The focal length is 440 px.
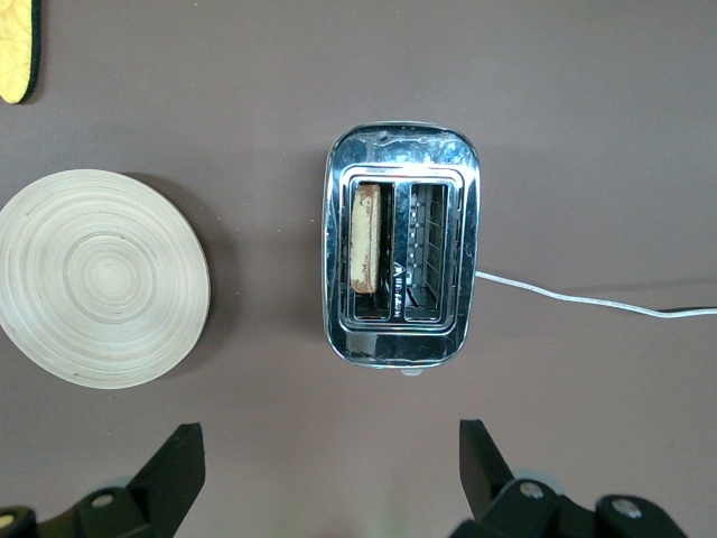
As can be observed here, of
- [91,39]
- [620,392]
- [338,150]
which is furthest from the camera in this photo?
[620,392]

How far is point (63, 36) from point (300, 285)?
449 mm

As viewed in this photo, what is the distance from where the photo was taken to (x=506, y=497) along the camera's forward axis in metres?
0.104

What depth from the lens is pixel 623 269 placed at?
0.621 m

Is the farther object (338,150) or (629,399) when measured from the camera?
(629,399)

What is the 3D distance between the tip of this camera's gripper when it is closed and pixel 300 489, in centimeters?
60.2

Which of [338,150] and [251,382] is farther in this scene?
[251,382]

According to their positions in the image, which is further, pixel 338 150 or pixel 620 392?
pixel 620 392

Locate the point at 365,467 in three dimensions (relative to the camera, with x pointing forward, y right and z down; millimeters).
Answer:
(679, 7, 310)

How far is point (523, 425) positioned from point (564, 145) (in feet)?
1.373

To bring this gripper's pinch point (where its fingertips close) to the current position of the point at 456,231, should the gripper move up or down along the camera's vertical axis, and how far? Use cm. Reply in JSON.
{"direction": "up", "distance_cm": 9.9}

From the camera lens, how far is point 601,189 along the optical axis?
600 mm

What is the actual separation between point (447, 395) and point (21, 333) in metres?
0.615

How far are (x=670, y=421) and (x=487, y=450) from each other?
726mm

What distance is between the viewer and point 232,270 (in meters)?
0.620

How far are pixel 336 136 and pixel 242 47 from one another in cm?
16.6

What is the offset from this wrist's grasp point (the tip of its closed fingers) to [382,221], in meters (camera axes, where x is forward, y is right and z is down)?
(0.285, 0.033, -0.111)

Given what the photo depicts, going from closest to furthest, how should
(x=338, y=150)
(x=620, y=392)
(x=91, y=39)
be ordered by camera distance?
(x=338, y=150), (x=91, y=39), (x=620, y=392)

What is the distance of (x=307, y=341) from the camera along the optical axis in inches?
25.19

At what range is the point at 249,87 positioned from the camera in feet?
1.881

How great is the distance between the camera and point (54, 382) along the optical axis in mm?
652

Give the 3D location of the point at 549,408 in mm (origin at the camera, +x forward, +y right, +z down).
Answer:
(661, 289, 211)

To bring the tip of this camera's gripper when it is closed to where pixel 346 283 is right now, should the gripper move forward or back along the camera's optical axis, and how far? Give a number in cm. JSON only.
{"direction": "forward", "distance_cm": 27.6}

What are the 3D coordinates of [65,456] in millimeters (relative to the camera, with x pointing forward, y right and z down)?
(674, -464, 292)

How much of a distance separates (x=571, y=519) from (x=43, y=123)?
0.726 m

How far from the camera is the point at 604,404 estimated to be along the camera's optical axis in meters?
0.661

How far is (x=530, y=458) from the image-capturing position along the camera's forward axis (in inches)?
26.67
